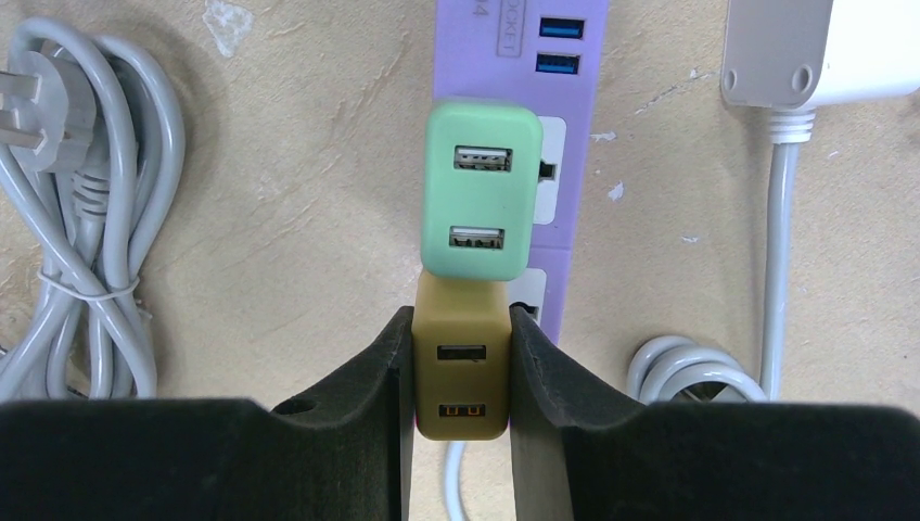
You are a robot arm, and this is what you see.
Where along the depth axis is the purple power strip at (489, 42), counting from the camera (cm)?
13cm
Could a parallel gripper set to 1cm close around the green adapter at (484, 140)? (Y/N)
N
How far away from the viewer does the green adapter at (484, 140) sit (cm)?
10cm
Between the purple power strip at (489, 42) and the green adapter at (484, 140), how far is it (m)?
0.05m
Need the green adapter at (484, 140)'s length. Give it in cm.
4cm
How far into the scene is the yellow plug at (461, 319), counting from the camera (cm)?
11cm
